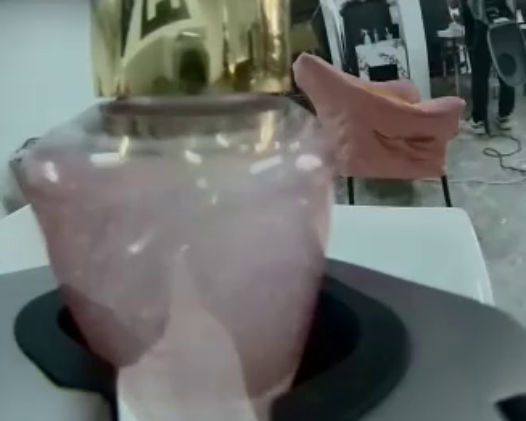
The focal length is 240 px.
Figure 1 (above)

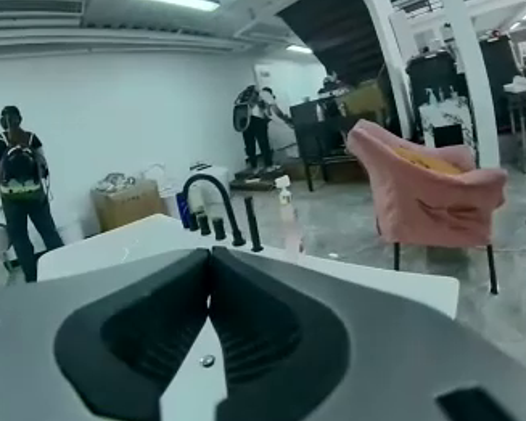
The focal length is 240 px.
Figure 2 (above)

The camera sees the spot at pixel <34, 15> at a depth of 1.2 m.
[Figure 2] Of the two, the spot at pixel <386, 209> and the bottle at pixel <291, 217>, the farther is the spot at pixel <386, 209>.
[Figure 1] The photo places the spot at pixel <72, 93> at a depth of 2.2 m.
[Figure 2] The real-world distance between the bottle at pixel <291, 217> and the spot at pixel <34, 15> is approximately 3.1 m.
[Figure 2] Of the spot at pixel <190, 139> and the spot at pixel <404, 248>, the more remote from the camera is the spot at pixel <190, 139>.
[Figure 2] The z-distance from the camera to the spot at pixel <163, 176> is 3.1 m.
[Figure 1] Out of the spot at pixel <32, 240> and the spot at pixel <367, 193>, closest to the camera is the spot at pixel <32, 240>.
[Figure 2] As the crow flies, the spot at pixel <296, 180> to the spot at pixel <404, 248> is 2.2 m.
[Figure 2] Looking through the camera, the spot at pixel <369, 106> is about 2.7 m away.
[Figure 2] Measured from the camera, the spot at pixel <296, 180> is 3.8 m away.
